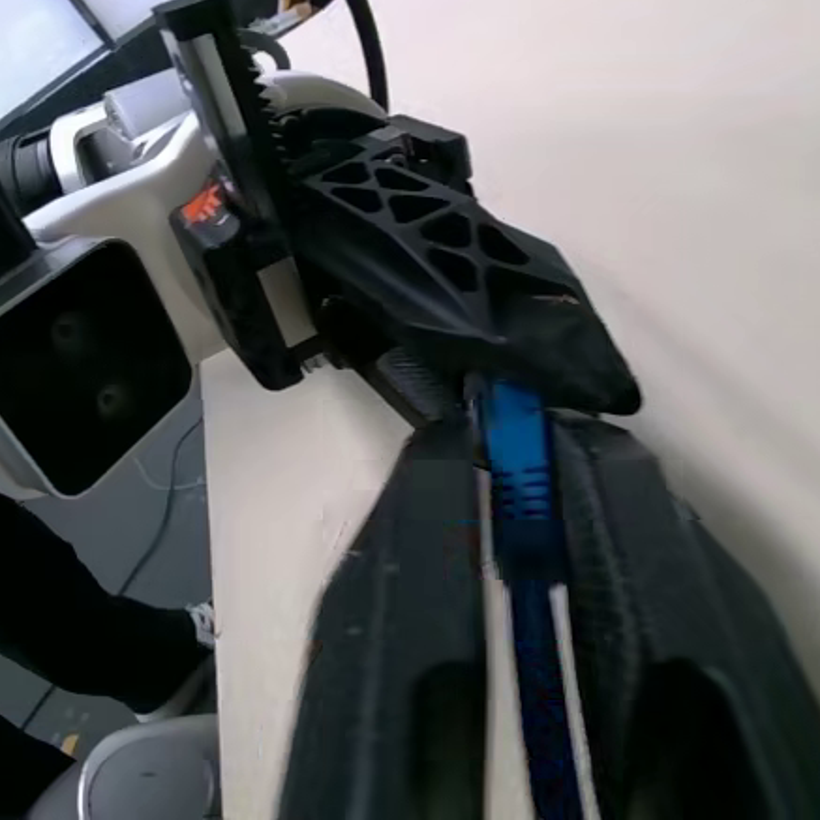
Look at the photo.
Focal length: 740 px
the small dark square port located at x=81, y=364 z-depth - 14.6 centimeters
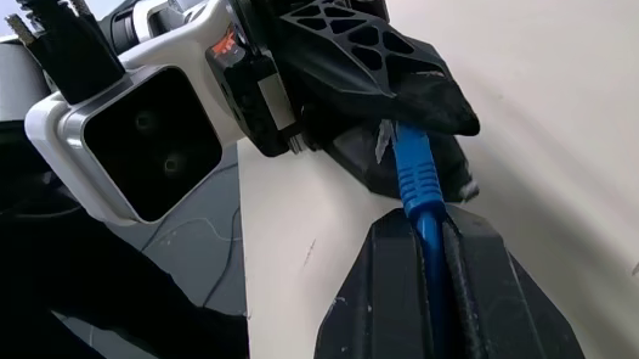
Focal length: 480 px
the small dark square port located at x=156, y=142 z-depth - 15.7 centimeters
